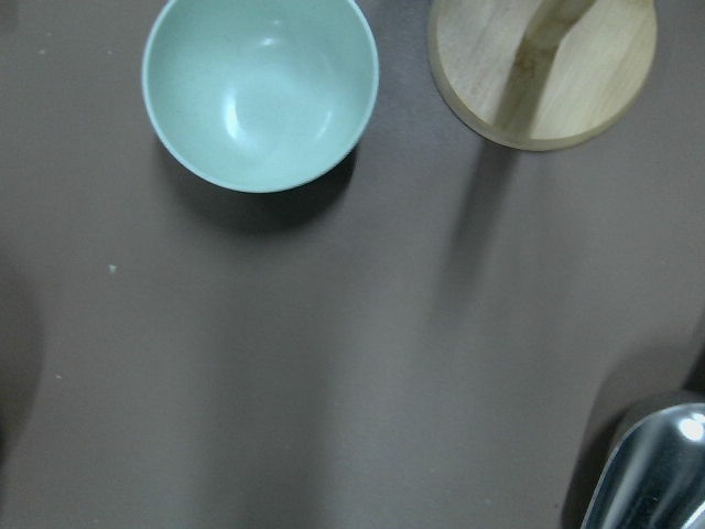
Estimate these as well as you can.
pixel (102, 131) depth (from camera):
13.6 inches
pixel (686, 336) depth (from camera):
13.3 inches
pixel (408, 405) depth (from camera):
13.5 inches
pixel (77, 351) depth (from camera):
13.6 inches
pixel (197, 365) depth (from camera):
13.6 inches
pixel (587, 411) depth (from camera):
13.4 inches
